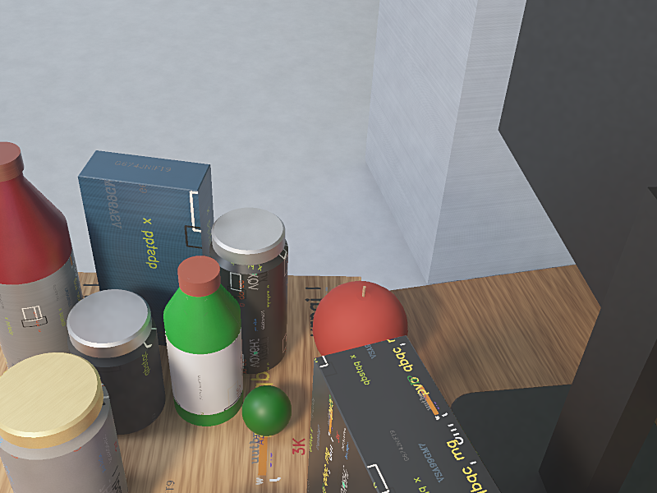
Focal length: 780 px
**Give me the direct distance from the ball near column 266, row 410 to the bottle near column 204, row 345.**
roughly 3.0 inches

**Given pixel column 549, row 314 and the ball near column 266, row 410, return the one farther from the camera.**
pixel column 549, row 314

**What's the distance between the jar near column 121, row 354 and pixel column 15, row 421?**
roughly 4.4 inches

**I'm checking: the jar near column 121, row 354 further than 30 inches from the camera? Write 1 for yes and 0 for no.**
0

